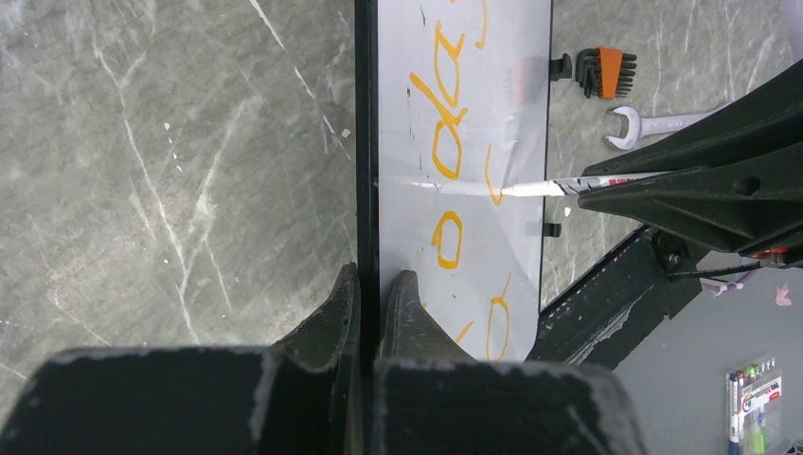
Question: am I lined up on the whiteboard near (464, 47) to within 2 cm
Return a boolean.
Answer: False

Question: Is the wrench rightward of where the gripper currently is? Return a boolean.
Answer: True

